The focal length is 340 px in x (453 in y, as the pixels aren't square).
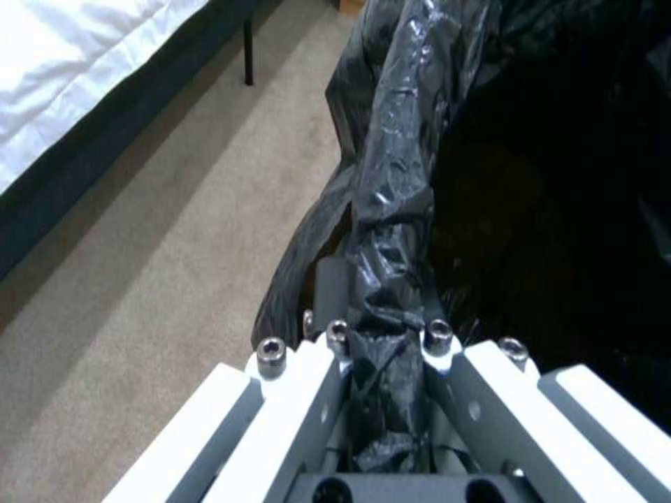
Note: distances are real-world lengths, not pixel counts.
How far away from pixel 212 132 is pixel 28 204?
550 mm

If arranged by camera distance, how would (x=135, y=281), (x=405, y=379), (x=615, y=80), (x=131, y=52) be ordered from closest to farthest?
(x=405, y=379)
(x=615, y=80)
(x=131, y=52)
(x=135, y=281)

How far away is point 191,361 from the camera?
0.634 m

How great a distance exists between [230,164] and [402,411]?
892mm

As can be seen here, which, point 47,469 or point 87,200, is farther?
point 87,200

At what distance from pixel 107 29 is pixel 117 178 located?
0.439 m

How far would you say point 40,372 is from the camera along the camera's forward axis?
576 millimetres

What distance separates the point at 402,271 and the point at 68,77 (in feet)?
1.604

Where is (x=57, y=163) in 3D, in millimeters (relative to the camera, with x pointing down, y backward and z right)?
(-90, -468, -384)

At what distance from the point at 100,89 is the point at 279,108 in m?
0.638

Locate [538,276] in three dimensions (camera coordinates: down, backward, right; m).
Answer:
(0.015, -0.253, 0.152)

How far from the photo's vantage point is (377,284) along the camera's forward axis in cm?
9.8

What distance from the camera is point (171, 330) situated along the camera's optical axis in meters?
0.657

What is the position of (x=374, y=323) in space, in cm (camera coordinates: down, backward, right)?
(1.5, -9.5, 1.1)

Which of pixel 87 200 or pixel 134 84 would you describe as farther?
pixel 87 200

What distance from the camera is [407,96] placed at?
11.6cm

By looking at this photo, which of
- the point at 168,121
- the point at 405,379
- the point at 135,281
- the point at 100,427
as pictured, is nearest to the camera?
the point at 405,379

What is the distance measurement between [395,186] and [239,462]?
0.238 feet

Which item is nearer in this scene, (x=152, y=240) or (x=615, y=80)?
(x=615, y=80)

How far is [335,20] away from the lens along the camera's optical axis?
1424 mm

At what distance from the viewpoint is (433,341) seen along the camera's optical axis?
9.4cm

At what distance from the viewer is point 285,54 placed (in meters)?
1.222

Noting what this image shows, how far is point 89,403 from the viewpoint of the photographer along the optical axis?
56.9cm
